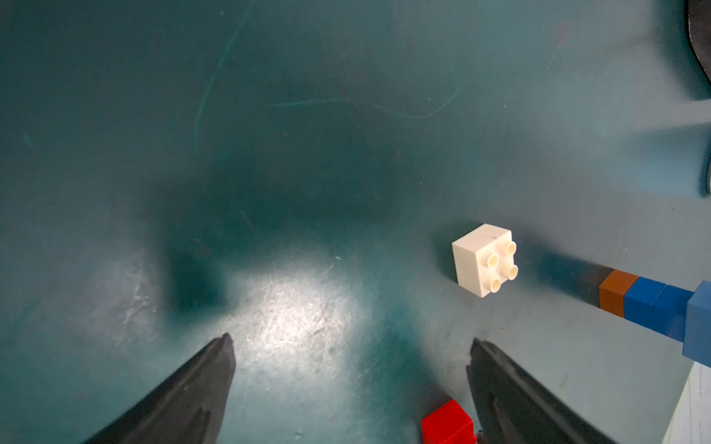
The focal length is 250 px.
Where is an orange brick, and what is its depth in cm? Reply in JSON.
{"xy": [618, 282], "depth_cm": 25.4}
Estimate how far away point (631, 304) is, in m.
0.239
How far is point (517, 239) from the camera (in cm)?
19.0
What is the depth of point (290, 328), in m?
0.126
